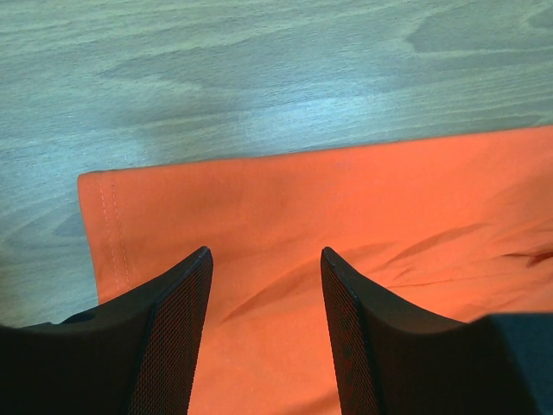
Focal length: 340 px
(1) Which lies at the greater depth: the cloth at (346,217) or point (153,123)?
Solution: cloth at (346,217)
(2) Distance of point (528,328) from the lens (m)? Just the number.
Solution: 0.033
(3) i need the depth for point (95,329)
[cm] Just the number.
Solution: 6.2
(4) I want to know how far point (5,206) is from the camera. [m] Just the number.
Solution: 0.175
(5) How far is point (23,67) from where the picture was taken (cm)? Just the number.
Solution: 16.7
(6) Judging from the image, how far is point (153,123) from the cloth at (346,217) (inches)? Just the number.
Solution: 5.4
